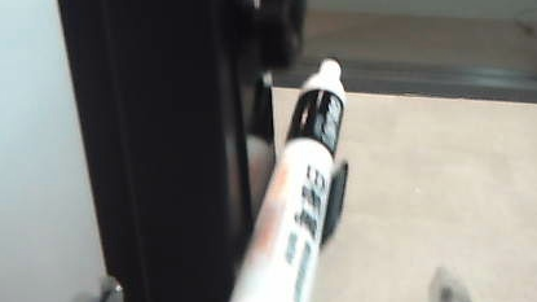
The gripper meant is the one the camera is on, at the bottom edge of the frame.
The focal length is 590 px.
If we only count the gripper's forward direction, how far is the pen seen at (290, 240) from the fingertips? Report lengths in cm. Just the number.
Answer: 1.8
